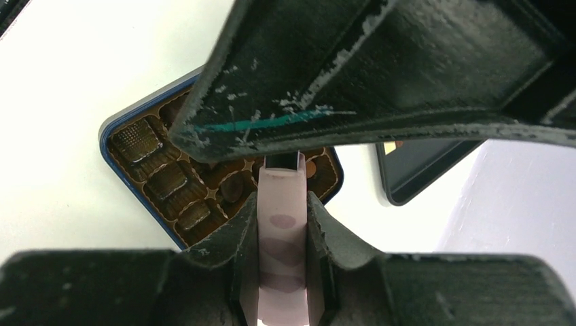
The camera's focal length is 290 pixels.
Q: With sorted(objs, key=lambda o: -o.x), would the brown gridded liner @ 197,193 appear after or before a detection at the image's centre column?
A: after
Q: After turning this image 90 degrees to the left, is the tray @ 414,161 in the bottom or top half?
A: top
